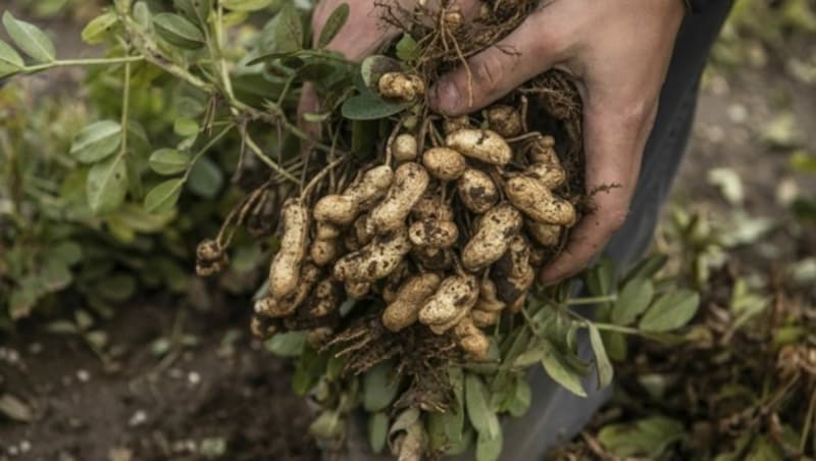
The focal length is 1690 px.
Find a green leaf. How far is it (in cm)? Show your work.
Pixel: (370, 107)
Edge pixels: (341, 109), (407, 107)
Apparent span = √((407 − 341)² + (109 − 107)²) = 66 px
Real span ≈ 2.9 cm
Distance from the camera = focal length × real span / apparent span = 1690 × 2.9 / 66 = 74.3 cm
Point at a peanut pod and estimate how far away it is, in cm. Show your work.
Pixel: (290, 250)
Edge pixels: (279, 298), (299, 203)
Apparent span = √((299 − 279)² + (298 − 203)²) = 97 px
Real span ≈ 4.3 cm
Distance from the camera = focal length × real span / apparent span = 1690 × 4.3 / 97 = 74.9 cm
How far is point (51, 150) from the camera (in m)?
1.021
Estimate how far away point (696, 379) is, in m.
0.978
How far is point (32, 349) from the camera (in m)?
1.020
